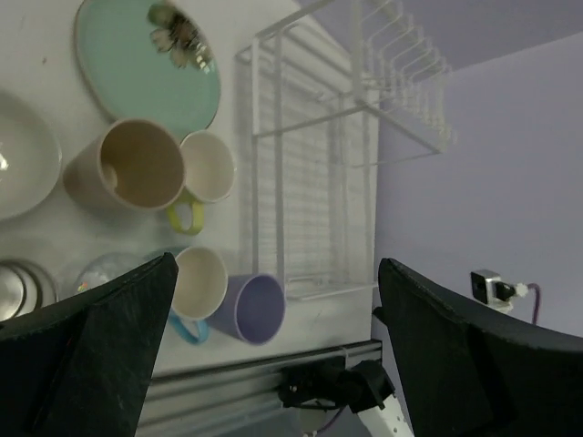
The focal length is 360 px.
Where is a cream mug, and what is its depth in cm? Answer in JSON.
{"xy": [209, 163], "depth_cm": 44.0}
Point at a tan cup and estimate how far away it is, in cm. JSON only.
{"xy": [130, 168], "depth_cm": 41.6}
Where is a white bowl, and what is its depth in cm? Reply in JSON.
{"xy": [31, 157], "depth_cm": 36.3}
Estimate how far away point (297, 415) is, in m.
0.667
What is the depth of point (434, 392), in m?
0.092
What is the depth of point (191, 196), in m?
0.392
